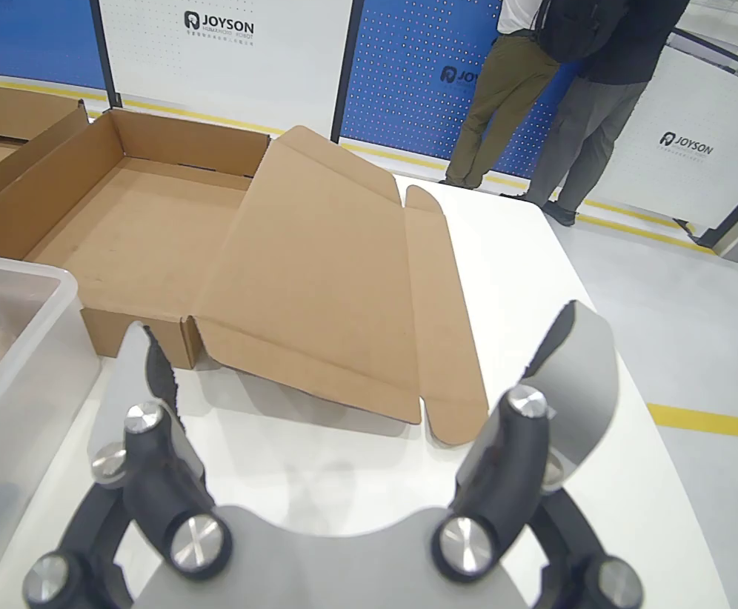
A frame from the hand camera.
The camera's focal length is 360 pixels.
Q1. Does point (251, 88) appear closer to the camera than point (255, 5) in this picture? (Y/N)
A1. N

Q2. So how far away from us is point (318, 238) in this picture, in cm? Reply in plain English.
A2. It's about 37 cm away.

Q3. depth check: point (235, 305) vs point (273, 87), which is farther
Reply in plain English.
A3. I think point (273, 87).

Q4. Between point (508, 295) and point (60, 327), which is nearer the lens? Reply in plain English.
A4. Point (60, 327) is nearer.

